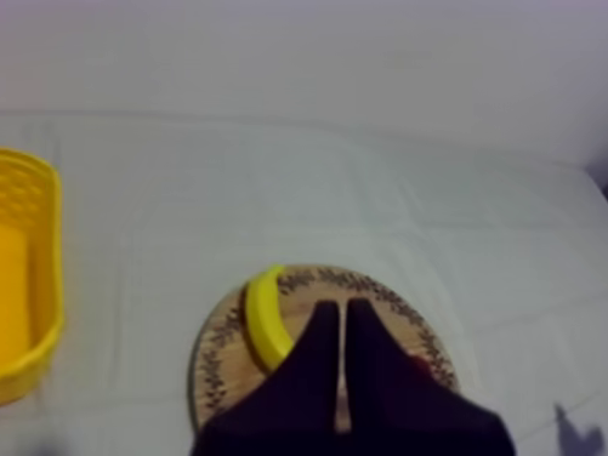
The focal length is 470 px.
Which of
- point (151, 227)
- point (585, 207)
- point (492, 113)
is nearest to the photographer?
point (151, 227)

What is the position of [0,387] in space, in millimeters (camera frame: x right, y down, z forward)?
(-244, 125, 301)

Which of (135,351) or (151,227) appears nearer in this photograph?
(135,351)

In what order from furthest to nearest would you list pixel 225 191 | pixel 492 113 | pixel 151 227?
pixel 492 113
pixel 225 191
pixel 151 227

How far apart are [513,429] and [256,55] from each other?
2.059 ft

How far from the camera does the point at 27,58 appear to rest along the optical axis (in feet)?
1.662

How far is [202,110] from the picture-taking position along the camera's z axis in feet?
2.221

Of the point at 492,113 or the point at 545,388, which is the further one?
the point at 492,113

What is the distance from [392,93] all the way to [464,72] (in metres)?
0.139

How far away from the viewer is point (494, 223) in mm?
838

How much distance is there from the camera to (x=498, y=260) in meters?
0.771

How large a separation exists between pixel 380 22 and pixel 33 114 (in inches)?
20.54

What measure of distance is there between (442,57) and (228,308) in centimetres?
52.5

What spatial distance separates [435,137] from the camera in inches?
34.93

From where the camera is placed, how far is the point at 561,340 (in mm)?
699

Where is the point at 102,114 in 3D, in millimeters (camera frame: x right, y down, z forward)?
(-294, -164, 624)

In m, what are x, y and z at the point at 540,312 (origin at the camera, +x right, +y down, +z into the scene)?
(0.404, 0.146, 0.724)

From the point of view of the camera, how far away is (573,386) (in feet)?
2.094

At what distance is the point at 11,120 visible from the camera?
22.13 inches

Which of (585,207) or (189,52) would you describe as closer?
(189,52)

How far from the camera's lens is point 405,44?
675 mm

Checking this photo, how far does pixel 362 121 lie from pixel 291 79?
177 millimetres

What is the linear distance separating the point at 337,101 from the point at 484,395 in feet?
1.651
